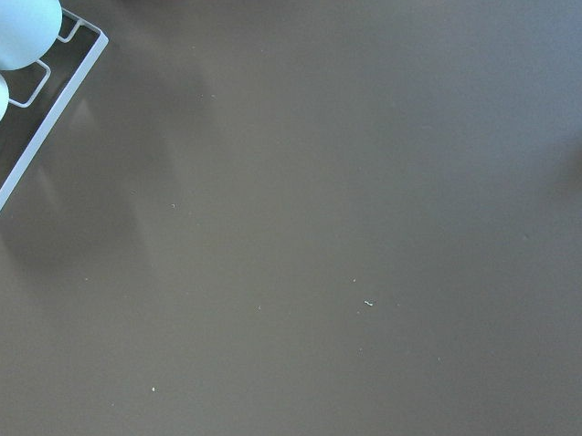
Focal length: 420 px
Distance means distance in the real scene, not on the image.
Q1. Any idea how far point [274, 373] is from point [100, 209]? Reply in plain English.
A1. As the crow flies, point [274, 373] to point [100, 209] is 21.8 centimeters.

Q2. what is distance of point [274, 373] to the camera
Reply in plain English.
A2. Point [274, 373] sits 37.7 centimeters from the camera.

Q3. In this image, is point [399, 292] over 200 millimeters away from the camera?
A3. yes

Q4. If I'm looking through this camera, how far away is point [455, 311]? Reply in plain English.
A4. Looking through the camera, point [455, 311] is about 38.3 centimeters away.

